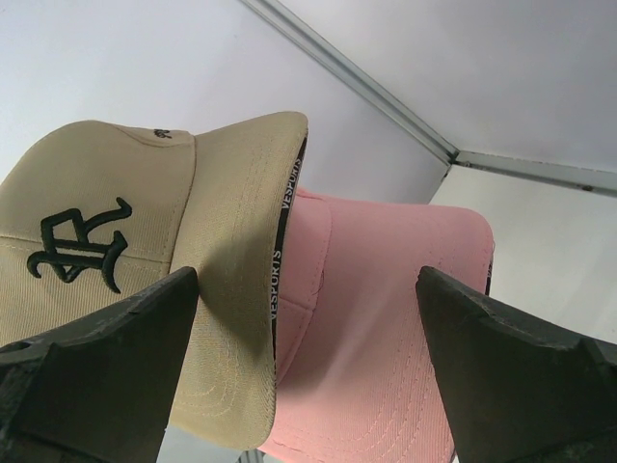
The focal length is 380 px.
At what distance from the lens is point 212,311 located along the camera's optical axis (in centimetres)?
13.7

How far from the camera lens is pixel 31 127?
540 mm

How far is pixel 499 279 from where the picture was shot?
51.5 cm

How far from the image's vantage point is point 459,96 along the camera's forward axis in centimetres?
52.7

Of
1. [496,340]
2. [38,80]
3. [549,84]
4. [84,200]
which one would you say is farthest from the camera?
[38,80]

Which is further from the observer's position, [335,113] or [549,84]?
[335,113]

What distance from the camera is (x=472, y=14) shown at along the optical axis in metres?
0.351

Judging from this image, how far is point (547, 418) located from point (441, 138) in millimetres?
725

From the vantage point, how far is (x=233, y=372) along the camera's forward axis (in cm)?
13.3

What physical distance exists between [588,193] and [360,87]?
1.272 feet

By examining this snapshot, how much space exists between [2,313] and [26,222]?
38 millimetres

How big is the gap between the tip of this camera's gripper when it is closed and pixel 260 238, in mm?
29

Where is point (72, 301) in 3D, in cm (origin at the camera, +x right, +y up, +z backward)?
(-9.5, -2.8, -14.9)

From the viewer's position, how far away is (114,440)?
8.5 centimetres

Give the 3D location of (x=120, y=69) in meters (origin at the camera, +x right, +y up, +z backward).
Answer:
(-0.286, 0.240, -0.556)

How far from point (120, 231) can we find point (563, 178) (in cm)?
56.6

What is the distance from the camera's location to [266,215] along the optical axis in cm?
13.0

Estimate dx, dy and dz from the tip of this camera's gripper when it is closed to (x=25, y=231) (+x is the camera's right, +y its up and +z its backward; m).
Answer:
(-0.115, 0.017, -0.003)

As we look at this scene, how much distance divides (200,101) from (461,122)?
16.77 inches

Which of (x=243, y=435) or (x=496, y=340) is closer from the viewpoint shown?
(x=496, y=340)

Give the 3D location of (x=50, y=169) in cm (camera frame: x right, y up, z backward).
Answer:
(-11.4, 2.7, -16.2)

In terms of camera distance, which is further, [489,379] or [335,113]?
[335,113]

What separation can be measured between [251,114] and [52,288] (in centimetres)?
53.2

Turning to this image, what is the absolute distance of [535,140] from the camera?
1.679ft

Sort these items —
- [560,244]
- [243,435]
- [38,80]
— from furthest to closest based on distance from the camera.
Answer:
[38,80]
[560,244]
[243,435]

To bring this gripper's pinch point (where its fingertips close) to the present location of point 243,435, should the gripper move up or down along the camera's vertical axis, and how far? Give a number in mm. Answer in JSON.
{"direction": "down", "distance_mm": 55}

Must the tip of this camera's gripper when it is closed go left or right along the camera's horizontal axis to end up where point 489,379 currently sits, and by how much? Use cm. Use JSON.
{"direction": "right", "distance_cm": 4.5}
